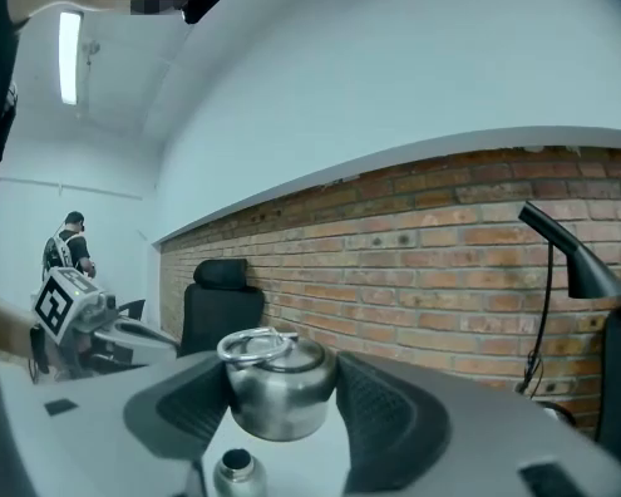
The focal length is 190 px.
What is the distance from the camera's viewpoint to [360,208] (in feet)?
2.190

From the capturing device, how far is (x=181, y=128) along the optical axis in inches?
74.17

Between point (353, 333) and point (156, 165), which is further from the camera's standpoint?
point (156, 165)

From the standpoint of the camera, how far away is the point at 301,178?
666 mm

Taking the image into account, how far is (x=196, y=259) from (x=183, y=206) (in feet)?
1.538

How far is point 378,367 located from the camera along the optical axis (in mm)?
76

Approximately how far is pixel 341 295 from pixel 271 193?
507 mm

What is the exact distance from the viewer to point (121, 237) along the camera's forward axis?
1891 millimetres

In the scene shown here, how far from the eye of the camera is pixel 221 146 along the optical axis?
3.483 ft

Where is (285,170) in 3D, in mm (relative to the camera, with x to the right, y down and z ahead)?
(-90, -303, 699)

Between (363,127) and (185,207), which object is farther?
(185,207)

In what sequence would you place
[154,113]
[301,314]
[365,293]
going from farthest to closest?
[154,113], [301,314], [365,293]

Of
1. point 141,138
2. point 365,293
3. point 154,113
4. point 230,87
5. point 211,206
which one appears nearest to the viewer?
point 365,293

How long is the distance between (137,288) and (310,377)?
3.176 metres

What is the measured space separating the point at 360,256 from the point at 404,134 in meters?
0.392

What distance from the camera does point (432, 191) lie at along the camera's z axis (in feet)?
1.767

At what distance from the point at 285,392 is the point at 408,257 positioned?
0.583m

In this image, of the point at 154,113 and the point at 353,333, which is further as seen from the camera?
the point at 154,113

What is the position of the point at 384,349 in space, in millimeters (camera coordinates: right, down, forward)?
(246, 318, 556)

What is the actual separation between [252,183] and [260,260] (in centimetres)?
37.8

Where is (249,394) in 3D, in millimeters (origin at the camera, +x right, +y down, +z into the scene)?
(-27, 69, 71)

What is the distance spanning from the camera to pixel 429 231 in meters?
0.536

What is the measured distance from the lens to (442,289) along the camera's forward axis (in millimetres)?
497
